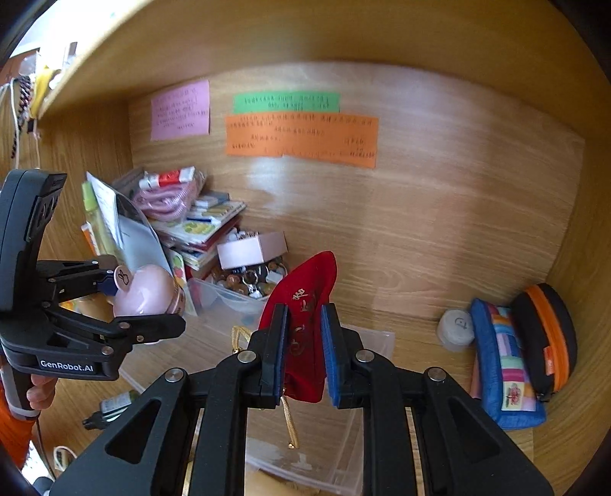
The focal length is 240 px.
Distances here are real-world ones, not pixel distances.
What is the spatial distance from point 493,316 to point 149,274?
0.39 meters

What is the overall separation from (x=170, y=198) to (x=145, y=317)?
0.20 meters

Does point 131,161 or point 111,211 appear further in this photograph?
point 131,161

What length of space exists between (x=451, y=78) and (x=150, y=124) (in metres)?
0.47

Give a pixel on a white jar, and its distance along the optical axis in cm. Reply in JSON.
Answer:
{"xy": [456, 330], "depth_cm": 27.0}

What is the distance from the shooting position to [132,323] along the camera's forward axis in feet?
0.37

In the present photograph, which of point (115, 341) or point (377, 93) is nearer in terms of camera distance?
point (115, 341)

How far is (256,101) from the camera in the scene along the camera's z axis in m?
0.26

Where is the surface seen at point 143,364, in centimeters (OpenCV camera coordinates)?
(-21.4, 14.9, 23.9)

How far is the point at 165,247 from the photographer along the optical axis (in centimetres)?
28.1

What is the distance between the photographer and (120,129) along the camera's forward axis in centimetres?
31.7

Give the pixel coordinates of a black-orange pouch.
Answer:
[546,336]

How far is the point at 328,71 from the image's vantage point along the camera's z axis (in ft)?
0.70

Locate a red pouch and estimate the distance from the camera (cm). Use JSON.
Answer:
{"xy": [306, 317], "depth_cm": 11.0}

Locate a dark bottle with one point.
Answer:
[111, 410]

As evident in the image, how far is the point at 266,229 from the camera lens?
13.92 inches

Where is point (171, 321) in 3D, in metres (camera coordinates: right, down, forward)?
(-0.090, 0.047, 0.141)

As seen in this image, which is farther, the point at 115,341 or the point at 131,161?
the point at 131,161

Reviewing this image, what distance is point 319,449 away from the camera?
0.571 ft

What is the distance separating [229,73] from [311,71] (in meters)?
0.12

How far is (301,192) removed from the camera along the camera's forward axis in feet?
1.01

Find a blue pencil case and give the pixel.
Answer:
(504, 363)
